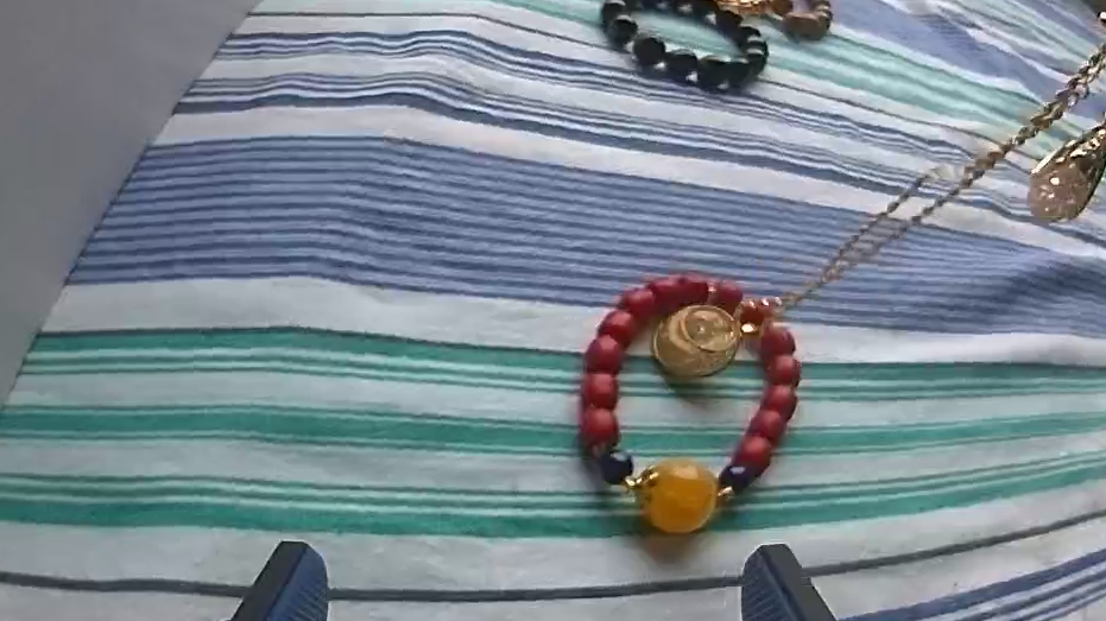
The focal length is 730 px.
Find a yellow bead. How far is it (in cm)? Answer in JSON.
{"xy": [677, 493], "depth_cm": 15.6}
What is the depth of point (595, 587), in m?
0.15
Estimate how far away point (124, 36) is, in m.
0.15
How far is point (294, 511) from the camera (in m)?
0.15
